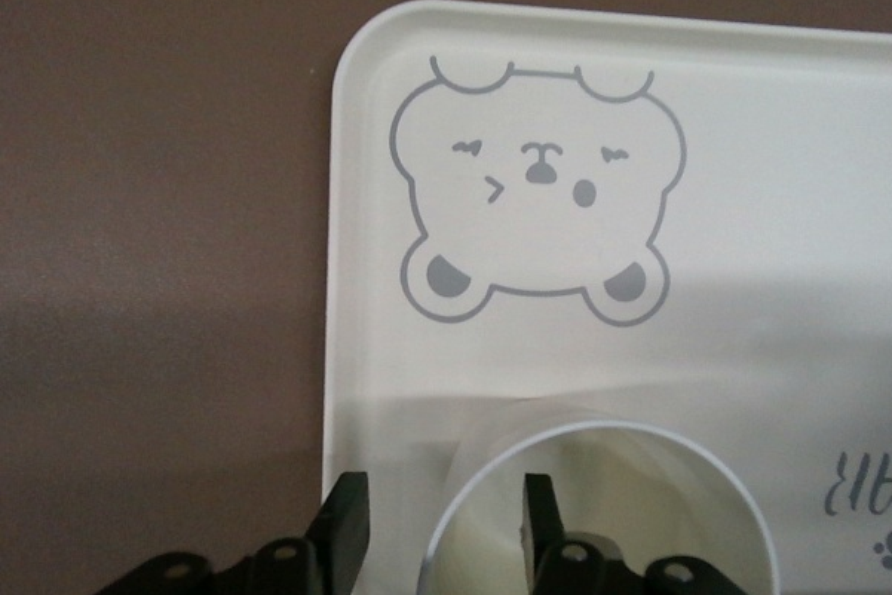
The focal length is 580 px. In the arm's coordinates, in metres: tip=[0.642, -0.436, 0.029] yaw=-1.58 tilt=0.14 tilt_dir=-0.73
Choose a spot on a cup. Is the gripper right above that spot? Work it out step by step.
Cup: pixel (634, 482)
Where the gripper would land: (443, 525)
Offset right in the image: about 0.066 m
Offset up in the image: about 0.002 m
Image right, in the arm's axes = (cos(yaw), sin(yaw)) = (cos(-1.58), sin(-1.58)) = (-0.009, -1.000)
Image up, in the arm's axes = (-sin(yaw), cos(yaw)) = (1.000, -0.009)
Move = offset right * image right + offset up * image up = 0.066 * (-0.009, -1.000) + 0.002 * (1.000, -0.009) = (0.001, -0.066) m
New position = tip + move = (0.642, -0.436) + (0.001, -0.066) = (0.643, -0.502) m
Distance to move = sqrt(0.001^2 + (-0.066)^2) = 0.066 m
Lined up (within 0.02 m)? 0.066 >= 0.02, so no
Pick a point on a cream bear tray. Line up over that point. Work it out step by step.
Cream bear tray: pixel (668, 223)
Where the gripper would land: (443, 525)
Offset right in the image: about 0.083 m
Offset up in the image: about 0.091 m
Image right, in the arm's axes = (cos(yaw), sin(yaw)) = (cos(-1.58), sin(-1.58)) = (-0.009, -1.000)
Image up, in the arm's axes = (-sin(yaw), cos(yaw)) = (1.000, -0.009)
Move = offset right * image right + offset up * image up = 0.083 * (-0.009, -1.000) + 0.091 * (1.000, -0.009) = (0.090, -0.084) m
New position = tip + move = (0.642, -0.436) + (0.090, -0.084) = (0.732, -0.520) m
Distance to move = sqrt(0.090^2 + (-0.084)^2) = 0.123 m
Lined up already (within 0.02 m)? 0.123 >= 0.02, so no
